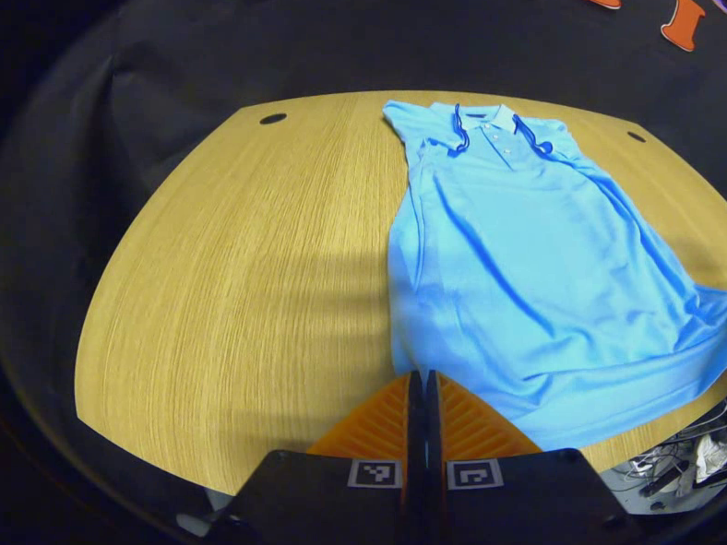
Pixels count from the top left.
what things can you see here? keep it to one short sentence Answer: a light blue collared shirt, a wood-grain table, a gripper with orange fingers, some cables and a couple of orange shapes on a dark background.
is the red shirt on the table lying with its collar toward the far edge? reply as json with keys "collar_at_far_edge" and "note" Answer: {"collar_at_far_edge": true, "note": "the shirt is light blue, not red"}
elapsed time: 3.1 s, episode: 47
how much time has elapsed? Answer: 3.1 s
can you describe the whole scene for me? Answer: a light blue shirt with a collar is spread out on a table with a wood-grain top, its collar end pointing away from the camera. a gripper with ridged fingers and black-and-white square markers pokes in from the bottom. the surroundings are mostly dark, with some tangled cables at the lower right.
Is the point at column 247, row 355 in excess of 16cm from the lens? (Y/N) Answer: Y
Of the point at column 403, row 403 and the wooden table seen at column 240, row 272, which has the smaller depth? Answer: the point at column 403, row 403
Measure the point at column 582, row 82 to the wooden table seen at column 240, row 272, straight line. Answer: approximately 81.9cm
Which one is less deep in the scene, the point at column 520, row 211 or the point at column 475, row 370? Answer: the point at column 475, row 370
